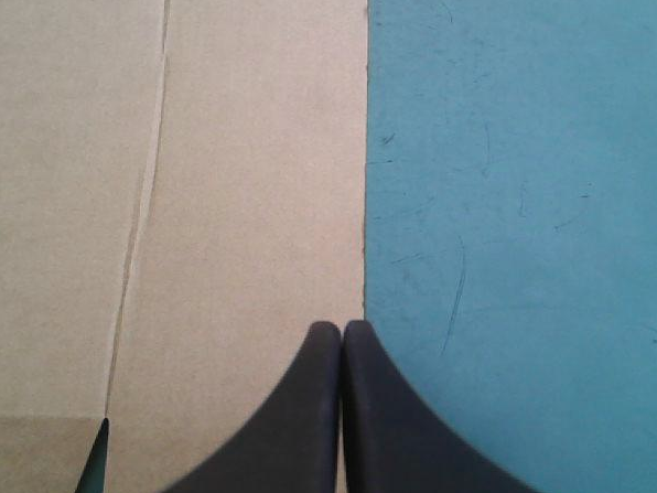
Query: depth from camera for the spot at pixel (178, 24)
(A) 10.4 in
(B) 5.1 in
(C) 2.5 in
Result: A
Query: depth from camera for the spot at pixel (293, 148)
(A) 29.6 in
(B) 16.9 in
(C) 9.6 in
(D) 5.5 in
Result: C
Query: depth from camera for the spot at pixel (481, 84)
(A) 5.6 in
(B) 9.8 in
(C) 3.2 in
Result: B
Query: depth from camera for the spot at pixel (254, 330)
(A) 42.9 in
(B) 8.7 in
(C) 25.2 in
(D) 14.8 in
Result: B
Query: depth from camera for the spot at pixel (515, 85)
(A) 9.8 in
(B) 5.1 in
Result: A
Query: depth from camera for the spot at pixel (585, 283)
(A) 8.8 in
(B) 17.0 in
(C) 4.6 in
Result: A
